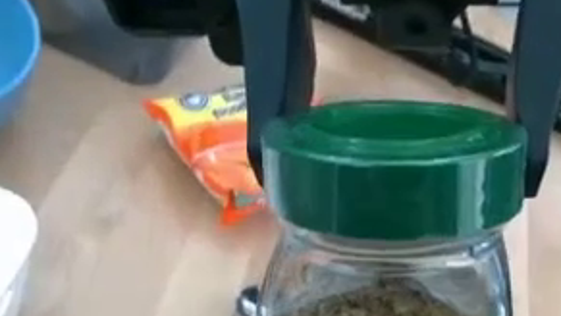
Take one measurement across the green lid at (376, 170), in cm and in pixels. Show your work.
Physical size ≈ 3.8 cm
Opposite edges: (267, 170), (523, 170)
Size in pixels = 523 − 267 = 256 px
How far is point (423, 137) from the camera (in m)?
0.094
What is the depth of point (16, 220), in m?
0.308
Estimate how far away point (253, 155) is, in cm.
12.2
